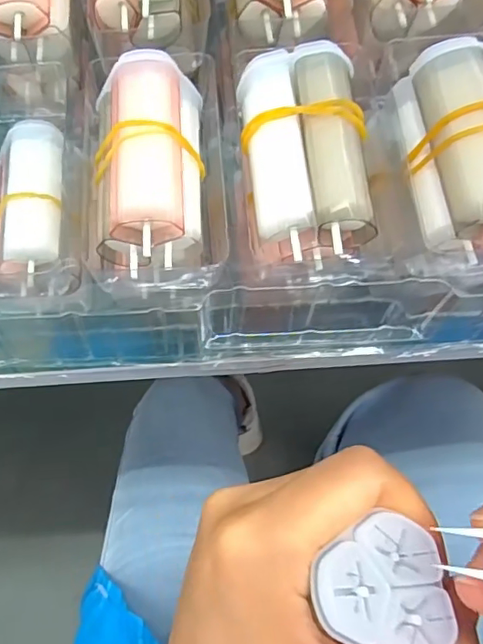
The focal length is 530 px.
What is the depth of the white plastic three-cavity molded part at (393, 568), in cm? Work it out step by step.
Endpoints: (310, 596), (449, 596)
Physical size ≈ 3.6 cm
Size in pixels = 449 − 310 = 139 px
Distance from the camera = focal length × physical size ÷ size in pixels = 530 × 3.6 ÷ 139 = 13.7 cm
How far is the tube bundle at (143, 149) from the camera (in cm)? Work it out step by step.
Endpoints: (140, 49), (140, 278)
Physical size ≈ 7.7 cm
Size in pixels = 278 − 49 = 229 px
Distance from the camera = focal length × physical size ÷ size in pixels = 530 × 7.7 ÷ 229 = 17.8 cm
